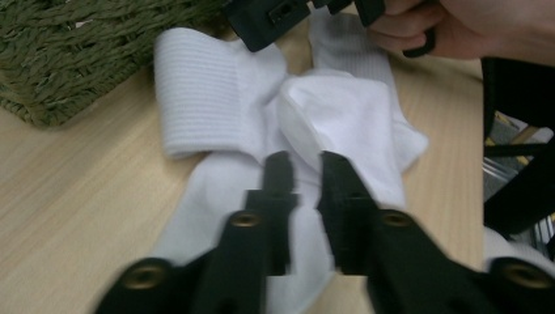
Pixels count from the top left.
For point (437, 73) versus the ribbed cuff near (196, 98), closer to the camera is the ribbed cuff near (196, 98).
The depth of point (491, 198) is 16 in.
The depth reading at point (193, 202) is 5 in.
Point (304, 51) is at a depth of 9 in.
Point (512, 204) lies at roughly 14 in from the camera.
